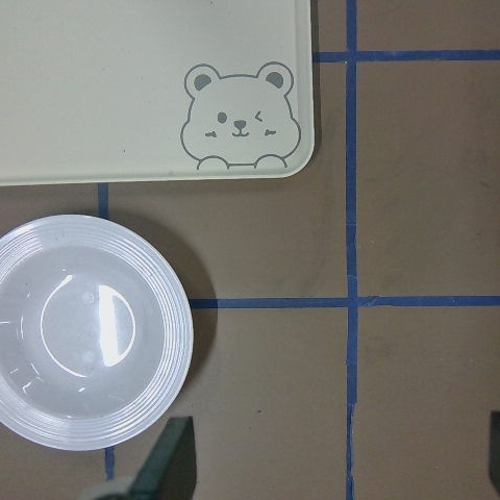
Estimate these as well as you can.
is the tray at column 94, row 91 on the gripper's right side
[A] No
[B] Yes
[A]
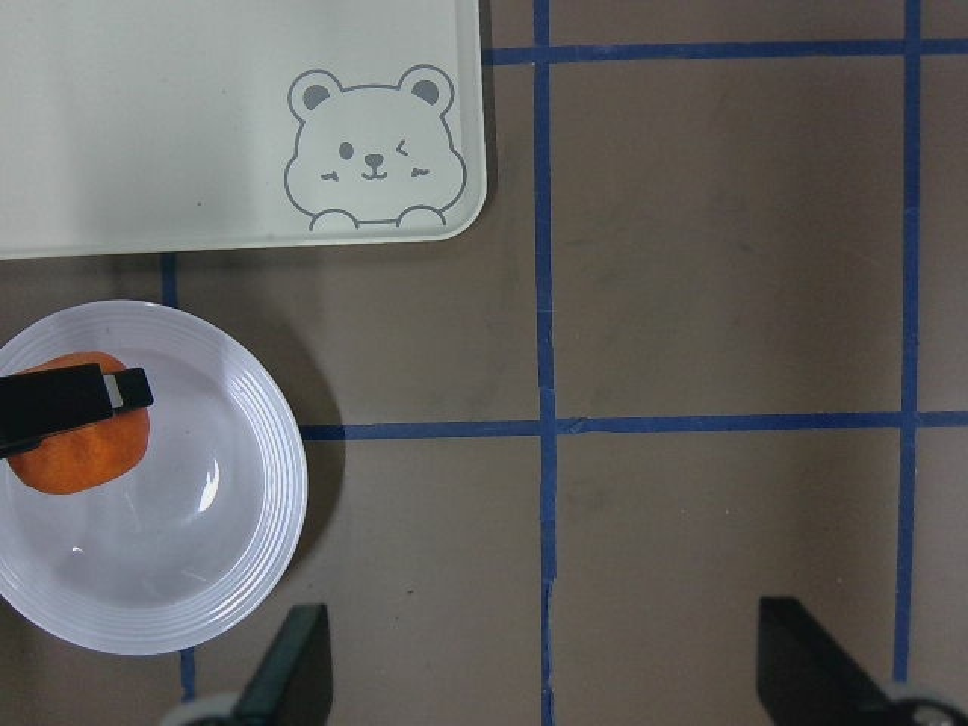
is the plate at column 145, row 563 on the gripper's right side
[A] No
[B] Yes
[A]
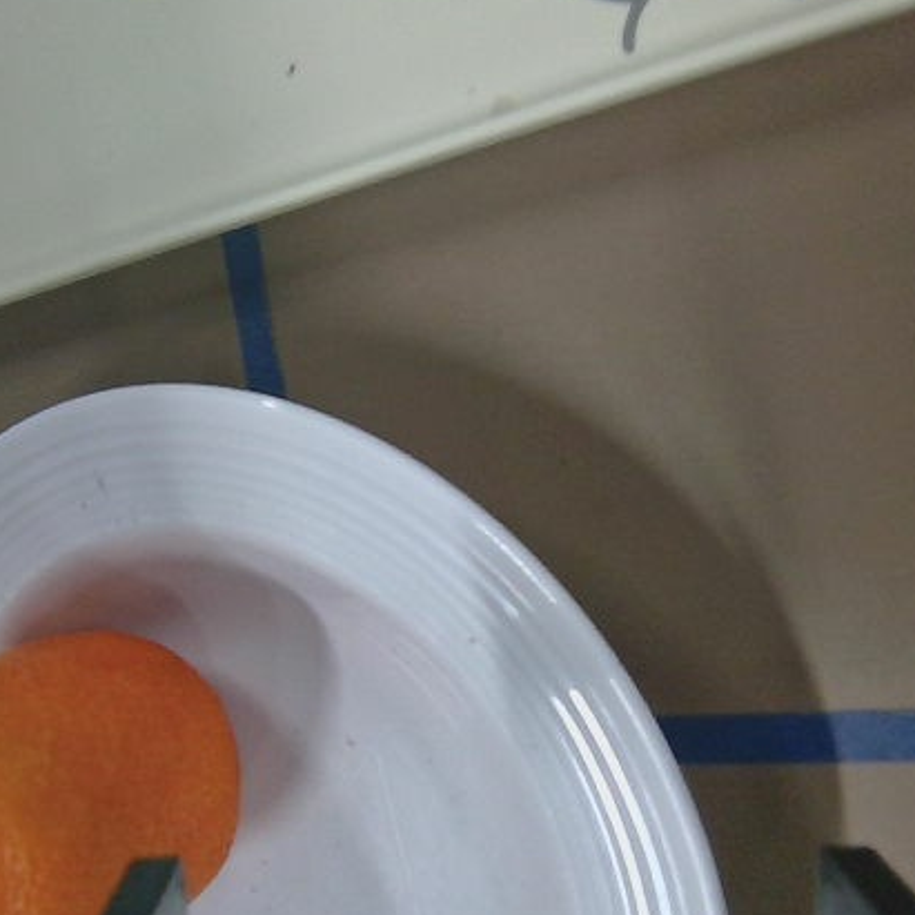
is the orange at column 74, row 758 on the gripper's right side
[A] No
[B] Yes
[A]
